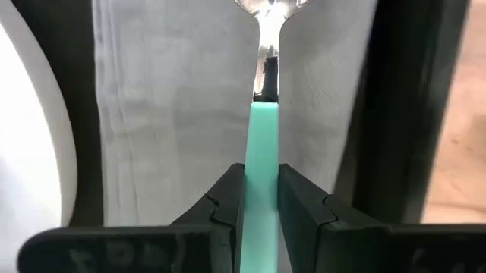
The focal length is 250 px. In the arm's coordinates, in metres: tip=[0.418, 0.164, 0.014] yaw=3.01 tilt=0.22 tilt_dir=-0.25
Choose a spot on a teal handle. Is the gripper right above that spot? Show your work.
Teal handle: at (263, 152)
Spot straight below the gripper: (264, 178)
Offset right in the picture ~ 0.000 m
Offset up in the picture ~ 0.016 m
Picture right, in the arm's axes = (cos(yaw), sin(yaw)) = (cos(3.01), sin(3.01)) = (-0.991, 0.131)
Picture up, in the arm's axes = (-sin(yaw), cos(yaw)) = (-0.131, -0.991)
Move = offset right * picture right + offset up * picture up = 0.000 * (-0.991, 0.131) + 0.016 * (-0.131, -0.991) = (-0.002, -0.016) m
Target = tip + move = (0.418, 0.164) + (-0.002, -0.016) = (0.416, 0.148) m
Distance to move = sqrt((-0.002)**2 + (-0.016)**2) = 0.016 m
Lined up (within 0.02 m)? 0.016 < 0.02, so yes
